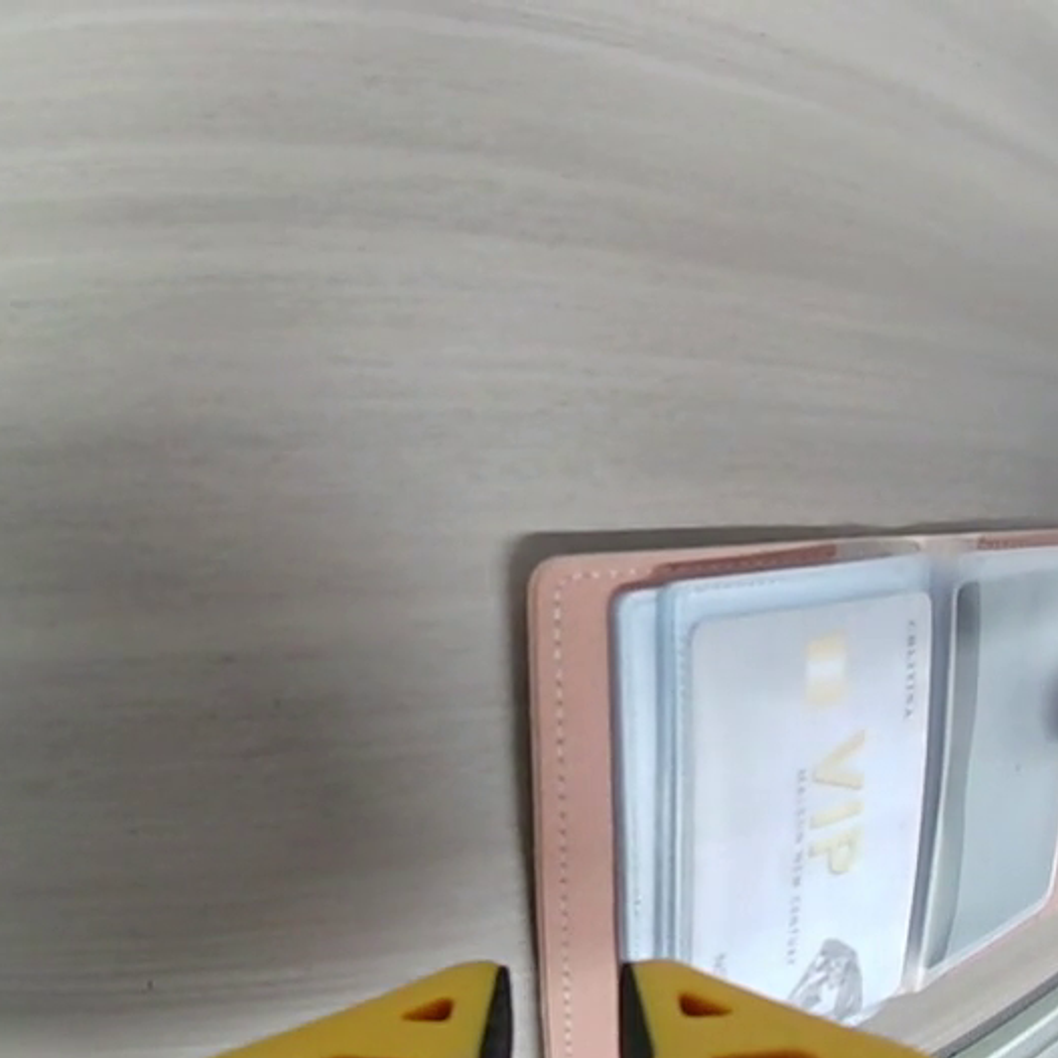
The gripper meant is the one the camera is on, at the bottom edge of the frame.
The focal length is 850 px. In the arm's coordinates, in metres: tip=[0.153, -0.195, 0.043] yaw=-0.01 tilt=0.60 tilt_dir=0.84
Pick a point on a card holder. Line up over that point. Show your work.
Card holder: at (577, 809)
Where the gripper would land: (451, 896)
Offset right in the image ≈ 0.020 m
Offset up in the image ≈ 0.013 m
Image right, in the arm's axes = (cos(yaw), sin(yaw)) = (cos(-0.01), sin(-0.01)) = (1.000, -0.010)
Image up, in the arm's axes = (-sin(yaw), cos(yaw)) = (0.010, 1.000)
Move = offset right × image right + offset up × image up = 0.020 × (1.000, -0.010) + 0.013 × (0.010, 1.000) = (0.020, 0.013) m
Goal = tip + move = (0.153, -0.195) + (0.020, 0.013) = (0.173, -0.182) m
Length of the move = √(0.020² + 0.013²) = 0.024 m
Already lined up (within 0.02 m)? 0.024 ≥ 0.02, so no
